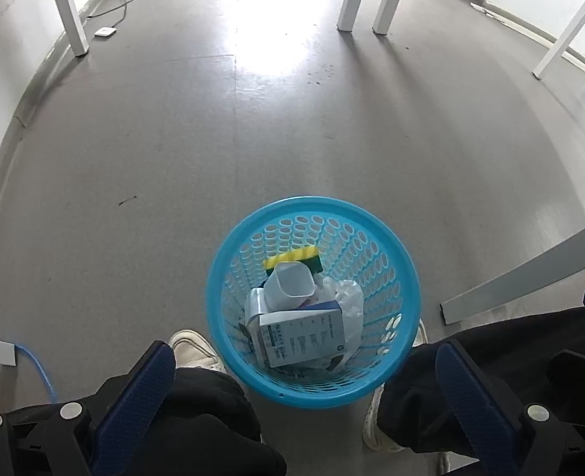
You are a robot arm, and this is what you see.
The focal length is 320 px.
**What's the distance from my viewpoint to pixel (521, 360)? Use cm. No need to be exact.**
23 centimetres

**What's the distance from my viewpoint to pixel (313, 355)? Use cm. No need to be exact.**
43 centimetres

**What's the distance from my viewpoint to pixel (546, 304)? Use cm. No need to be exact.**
66 centimetres

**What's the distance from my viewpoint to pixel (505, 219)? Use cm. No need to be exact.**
75 centimetres

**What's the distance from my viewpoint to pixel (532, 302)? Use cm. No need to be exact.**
65 centimetres

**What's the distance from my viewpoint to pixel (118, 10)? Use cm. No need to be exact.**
101 centimetres

